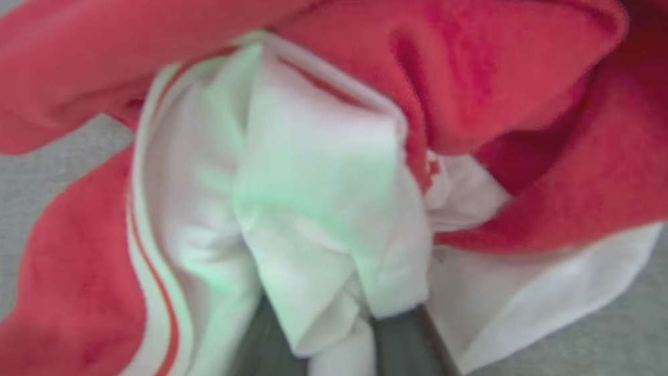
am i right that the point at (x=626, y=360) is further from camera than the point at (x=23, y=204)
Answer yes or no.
no
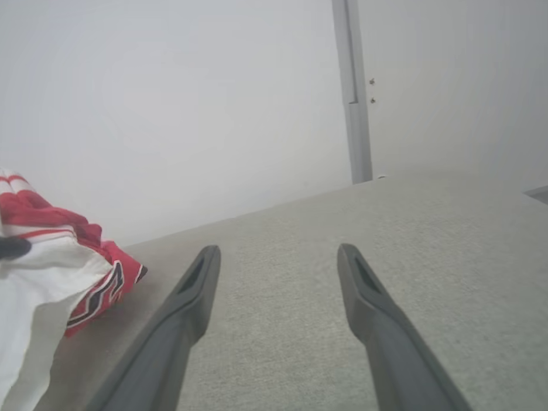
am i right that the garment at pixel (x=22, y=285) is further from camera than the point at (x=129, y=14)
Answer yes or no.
no
